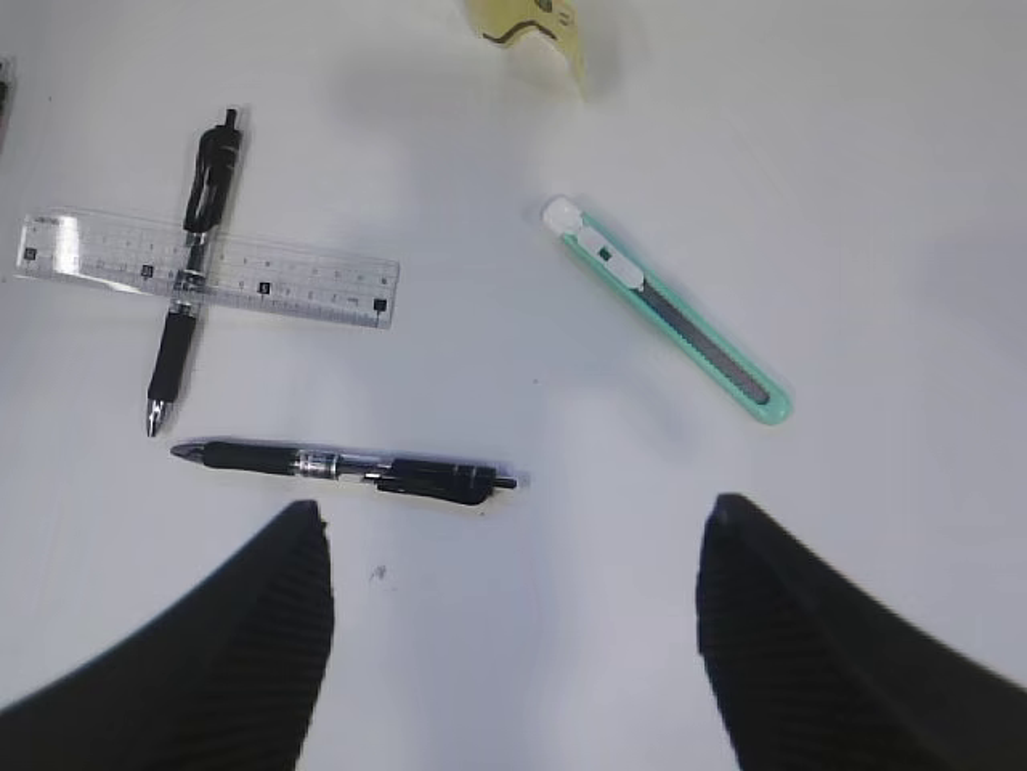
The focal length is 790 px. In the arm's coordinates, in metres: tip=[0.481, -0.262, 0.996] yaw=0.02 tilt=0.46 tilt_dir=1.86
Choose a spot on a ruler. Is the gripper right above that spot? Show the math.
Ruler: at (84, 248)
Going straight down, the gripper lands at: (564, 421)
Error right in the picture ≈ -0.216 m
Error up in the picture ≈ 0.076 m
Picture right, in the arm's axes = (cos(yaw), sin(yaw)) = (cos(0.02), sin(0.02)) = (1.000, 0.020)
Picture up, in the arm's axes = (-sin(yaw), cos(yaw)) = (-0.020, 1.000)
Move = error right × picture right + error up × picture up = -0.216 × (1.000, 0.020) + 0.076 × (-0.020, 1.000) = (-0.218, 0.072) m
Goal = tip + move = (0.481, -0.262) + (-0.218, 0.072) = (0.263, -0.190) m
Length of the move = √((-0.218)² + 0.072²) = 0.230 m
Lined up (within 0.02 m)? 0.230 ≥ 0.02, so no
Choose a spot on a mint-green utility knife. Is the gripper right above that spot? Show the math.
Mint-green utility knife: at (583, 233)
Going straight down, the gripper lands at: (564, 421)
Error right in the picture ≈ 0.009 m
Error up in the picture ≈ 0.077 m
Picture right, in the arm's axes = (cos(yaw), sin(yaw)) = (cos(0.02), sin(0.02)) = (1.000, 0.020)
Picture up, in the arm's axes = (-sin(yaw), cos(yaw)) = (-0.020, 1.000)
Move = error right × picture right + error up × picture up = 0.009 × (1.000, 0.020) + 0.077 × (-0.020, 1.000) = (0.007, 0.077) m
Goal = tip + move = (0.481, -0.262) + (0.007, 0.077) = (0.488, -0.185) m
Length of the move = √(0.007² + 0.077²) = 0.077 m
Lined up (within 0.02 m)? 0.077 ≥ 0.02, so no
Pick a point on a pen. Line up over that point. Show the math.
Pen: at (219, 145)
Going straight down, the gripper lands at: (564, 421)
Error right in the picture ≈ -0.151 m
Error up in the picture ≈ 0.120 m
Picture right, in the arm's axes = (cos(yaw), sin(yaw)) = (cos(0.02), sin(0.02)) = (1.000, 0.020)
Picture up, in the arm's axes = (-sin(yaw), cos(yaw)) = (-0.020, 1.000)
Move = error right × picture right + error up × picture up = -0.151 × (1.000, 0.020) + 0.120 × (-0.020, 1.000) = (-0.153, 0.117) m
Goal = tip + move = (0.481, -0.262) + (-0.153, 0.117) = (0.328, -0.145) m
Length of the move = √((-0.153)² + 0.117²) = 0.193 m
Already lined up (within 0.02 m)? 0.193 ≥ 0.02, so no
